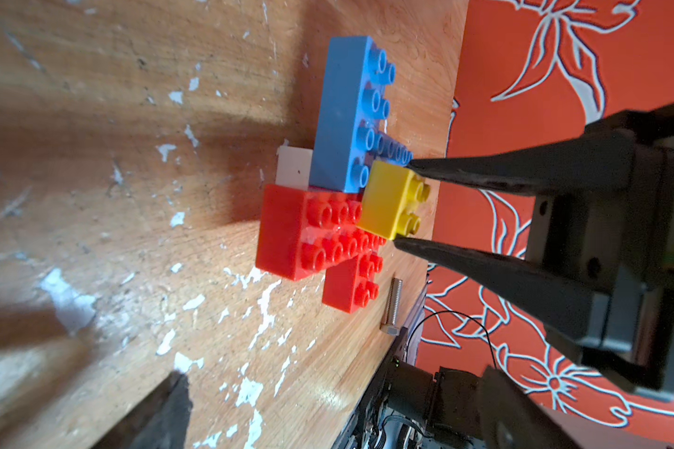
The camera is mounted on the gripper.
Looking from the yellow brick at x=397, y=189 in the image, is the blue brick at x=360, y=74 up or down?
=> up
Does the yellow brick at x=397, y=189 measure more than 0.05 m in width? Write 1 for yes and 0 for no.
=> 0
